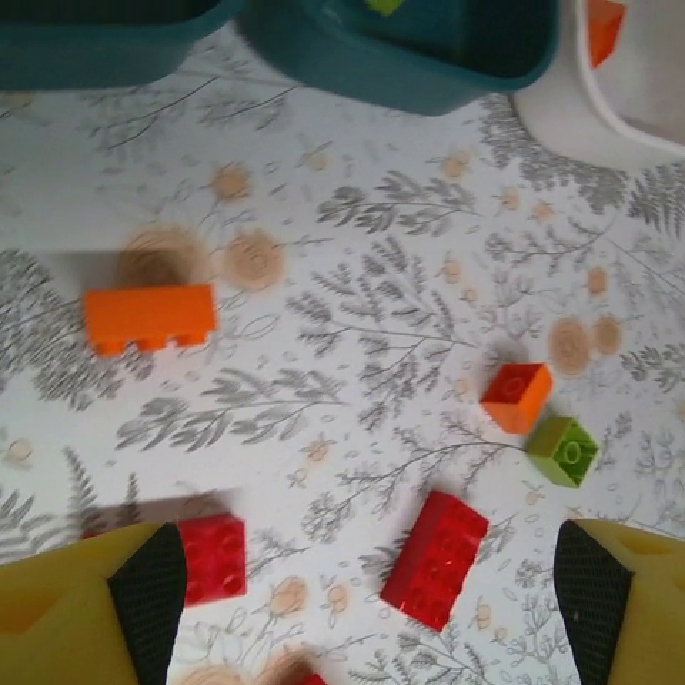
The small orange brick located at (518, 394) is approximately 3.4cm in width.
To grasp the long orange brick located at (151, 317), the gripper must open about 2.5cm.
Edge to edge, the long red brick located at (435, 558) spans 3.5cm.
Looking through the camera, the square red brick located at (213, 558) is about 23.0cm away.
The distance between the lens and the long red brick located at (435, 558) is 28.5cm.
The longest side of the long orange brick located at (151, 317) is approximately 4.9cm.
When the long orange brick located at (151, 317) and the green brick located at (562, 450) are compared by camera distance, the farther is the green brick.
